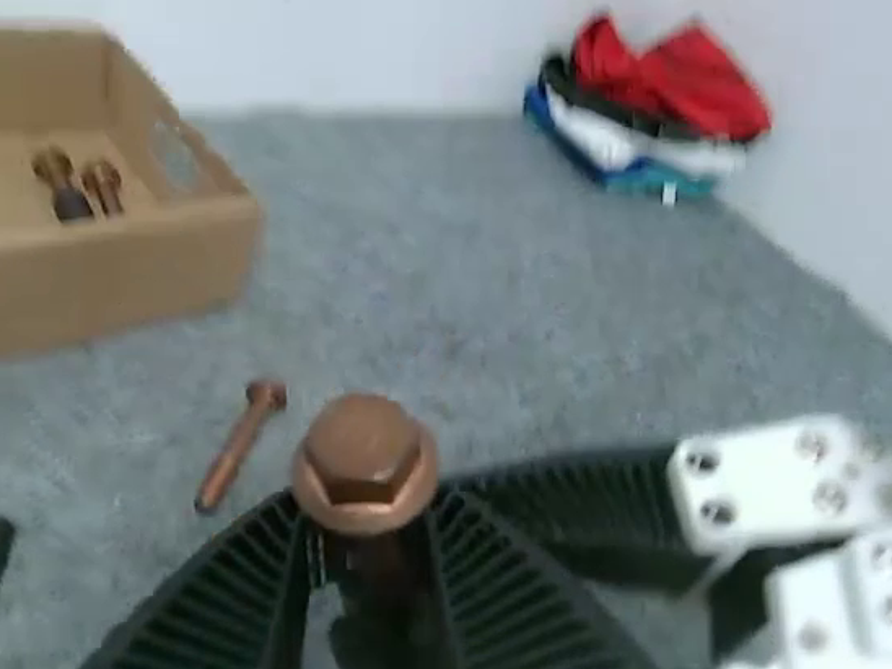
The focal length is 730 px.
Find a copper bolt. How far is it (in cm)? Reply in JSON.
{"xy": [367, 456], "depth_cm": 10.9}
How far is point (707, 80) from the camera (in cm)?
67.4
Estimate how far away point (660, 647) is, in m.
0.33
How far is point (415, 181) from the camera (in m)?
0.56
